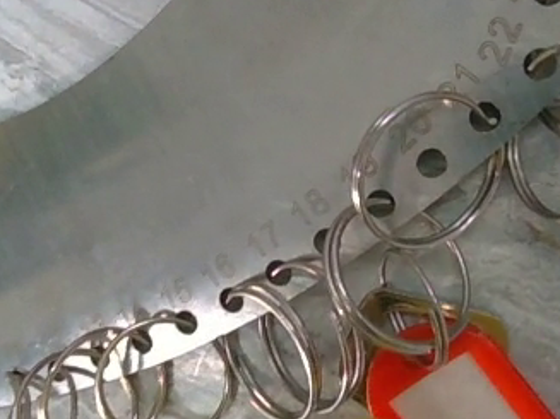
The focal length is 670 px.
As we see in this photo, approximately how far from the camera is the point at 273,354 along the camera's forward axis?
112 millimetres

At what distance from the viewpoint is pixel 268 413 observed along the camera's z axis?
0.371 feet

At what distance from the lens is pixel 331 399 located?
0.361 feet

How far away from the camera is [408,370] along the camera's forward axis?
103 millimetres

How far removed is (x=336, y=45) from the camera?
0.103m

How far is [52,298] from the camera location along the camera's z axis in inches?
4.89

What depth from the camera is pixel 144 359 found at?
11.9cm

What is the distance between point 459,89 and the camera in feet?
0.322

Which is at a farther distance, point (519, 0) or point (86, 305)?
point (86, 305)

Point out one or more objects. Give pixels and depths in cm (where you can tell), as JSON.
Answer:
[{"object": "thin split ring", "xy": [420, 171]}, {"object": "red key tag", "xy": [463, 399], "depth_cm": 10.1}, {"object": "keyring", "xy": [406, 342]}]

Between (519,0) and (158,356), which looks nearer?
(519,0)

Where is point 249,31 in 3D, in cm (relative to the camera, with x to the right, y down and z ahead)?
(-0.5, -2.8, 10.7)

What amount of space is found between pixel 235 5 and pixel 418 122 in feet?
0.114

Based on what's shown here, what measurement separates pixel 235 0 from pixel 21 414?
8.9 centimetres

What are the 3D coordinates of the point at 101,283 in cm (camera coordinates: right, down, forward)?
(-3.2, 1.3, 12.0)

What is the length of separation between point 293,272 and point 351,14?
1.64 inches
